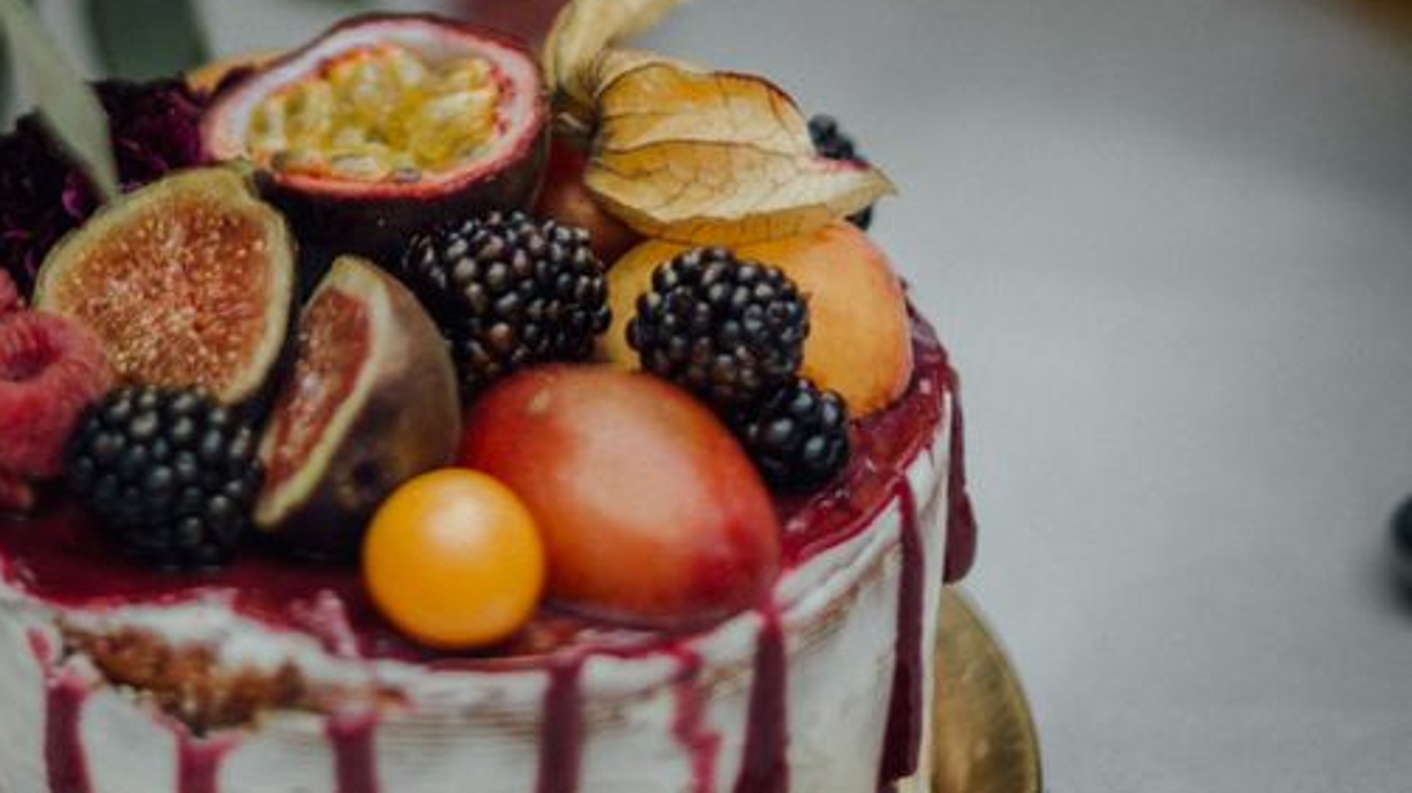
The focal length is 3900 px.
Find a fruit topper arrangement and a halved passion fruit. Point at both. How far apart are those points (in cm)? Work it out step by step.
Fruit topper arrangement: pixel (417, 316), depth ≈ 51.3 cm
Halved passion fruit: pixel (386, 130), depth ≈ 55.9 cm
Gap across the image ≈ 2.5 cm
Depth gap = 55.9 − 51.3 = 4.6 cm
Distance = √(gap across the image² + depth gap²) = √(2.5² + 4.6²) = 5.2 cm
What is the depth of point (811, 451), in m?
0.519
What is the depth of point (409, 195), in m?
0.539
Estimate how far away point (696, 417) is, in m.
0.512
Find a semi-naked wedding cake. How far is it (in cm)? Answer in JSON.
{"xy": [428, 575], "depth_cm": 49.2}
